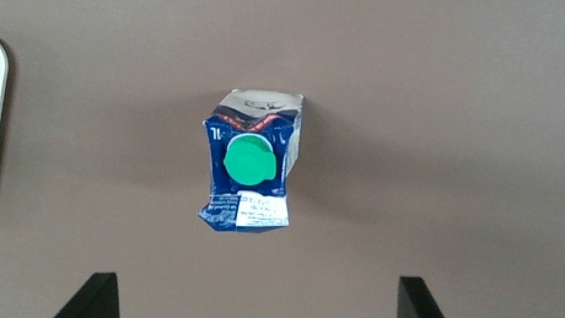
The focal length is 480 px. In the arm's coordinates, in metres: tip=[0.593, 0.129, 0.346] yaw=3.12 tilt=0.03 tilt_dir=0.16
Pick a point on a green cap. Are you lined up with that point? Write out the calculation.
Green cap: pixel (248, 161)
Spot straight below the gripper: (281, 180)
Gap right in the picture ~ -0.020 m
Gap up in the picture ~ 0.014 m
Picture right, in the arm's axes = (cos(yaw), sin(yaw)) = (cos(3.12), sin(3.12)) = (-1.000, 0.022)
Picture up, in the arm's axes = (-sin(yaw), cos(yaw)) = (-0.022, -1.000)
Move = gap right * picture right + gap up * picture up = -0.020 * (-1.000, 0.022) + 0.014 * (-0.022, -1.000) = (0.020, -0.014) m
New position = tip + move = (0.593, 0.129) + (0.020, -0.014) = (0.613, 0.115) m
Distance to move = sqrt(0.020**2 + (-0.014)**2) = 0.024 m
Lined up (within 0.02 m)? 0.024 >= 0.02, so no
